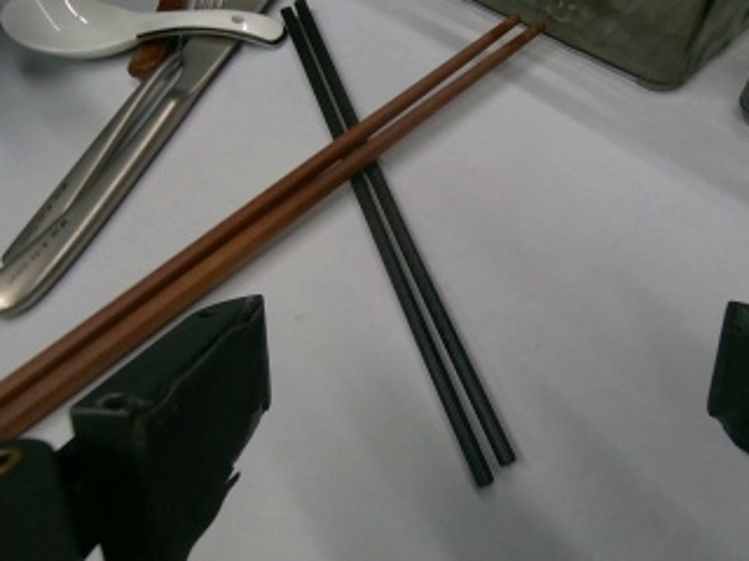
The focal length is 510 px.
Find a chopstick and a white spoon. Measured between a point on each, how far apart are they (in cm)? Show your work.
Chopstick: at (12, 405), depth ≈ 14.7 cm
White spoon: at (66, 29), depth ≈ 24.6 cm
Difference in the image plane ≈ 16.9 cm
Depth difference = 24.6 - 14.7 = 9.9 cm
Straight-line distance = √(difference in the image plane² + depth difference²) = √(16.9² + 9.9²) = 19.6 cm
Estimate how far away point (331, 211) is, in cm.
18.0
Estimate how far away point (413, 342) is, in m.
0.15
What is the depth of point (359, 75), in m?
0.22
